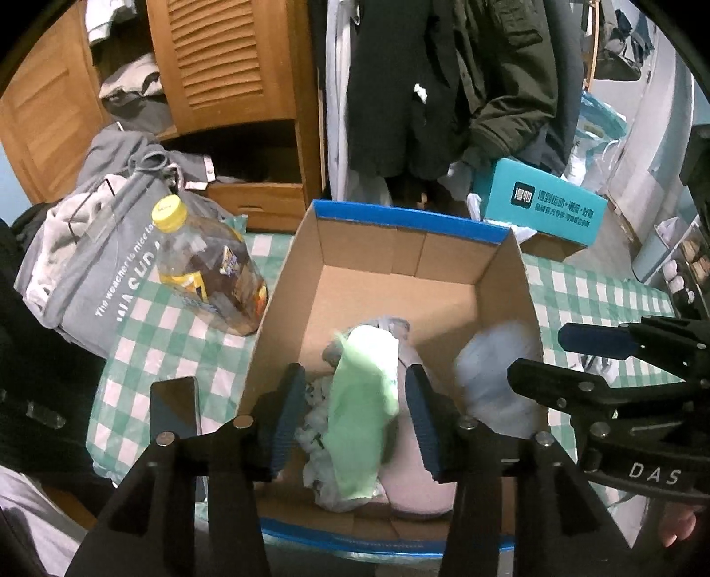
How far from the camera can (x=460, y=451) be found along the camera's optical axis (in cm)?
6.7

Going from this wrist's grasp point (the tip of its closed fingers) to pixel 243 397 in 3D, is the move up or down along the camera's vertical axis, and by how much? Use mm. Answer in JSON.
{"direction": "down", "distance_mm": 35}

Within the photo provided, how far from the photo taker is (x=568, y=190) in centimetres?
41.4

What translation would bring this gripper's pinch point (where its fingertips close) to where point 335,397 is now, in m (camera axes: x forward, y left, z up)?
(0.097, 0.015, -0.051)

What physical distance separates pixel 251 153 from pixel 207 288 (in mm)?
935

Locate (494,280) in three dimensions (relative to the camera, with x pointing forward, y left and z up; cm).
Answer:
(29.0, -16.6, 2.2)

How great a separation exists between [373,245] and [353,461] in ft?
0.765

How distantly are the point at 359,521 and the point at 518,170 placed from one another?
23.52 inches

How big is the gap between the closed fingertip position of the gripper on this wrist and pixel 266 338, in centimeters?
10.4

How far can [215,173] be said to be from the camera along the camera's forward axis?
733 mm

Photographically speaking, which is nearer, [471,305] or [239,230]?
[471,305]

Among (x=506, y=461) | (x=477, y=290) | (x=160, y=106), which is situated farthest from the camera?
(x=160, y=106)

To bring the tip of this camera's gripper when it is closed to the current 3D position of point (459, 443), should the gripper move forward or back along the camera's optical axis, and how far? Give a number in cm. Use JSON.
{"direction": "back", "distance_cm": 6.1}

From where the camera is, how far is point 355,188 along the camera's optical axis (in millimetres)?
685

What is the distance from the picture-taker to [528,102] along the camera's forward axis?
323mm

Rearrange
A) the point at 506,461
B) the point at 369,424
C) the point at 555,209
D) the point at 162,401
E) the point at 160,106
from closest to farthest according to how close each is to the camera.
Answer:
the point at 506,461 < the point at 369,424 < the point at 162,401 < the point at 555,209 < the point at 160,106

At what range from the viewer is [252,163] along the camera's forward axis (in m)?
0.892

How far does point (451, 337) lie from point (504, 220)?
0.337 metres

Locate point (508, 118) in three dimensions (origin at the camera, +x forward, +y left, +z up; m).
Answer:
(0.365, -0.291, 0.339)

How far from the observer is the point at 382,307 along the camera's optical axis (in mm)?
333

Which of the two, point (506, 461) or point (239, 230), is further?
point (239, 230)

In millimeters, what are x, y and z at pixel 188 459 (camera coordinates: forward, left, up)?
(64, 52, -51)

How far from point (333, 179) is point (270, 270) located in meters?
0.388

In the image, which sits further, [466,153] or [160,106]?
[160,106]

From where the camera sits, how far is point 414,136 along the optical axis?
1.565 feet

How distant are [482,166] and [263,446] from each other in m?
0.555

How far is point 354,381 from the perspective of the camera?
0.730 ft
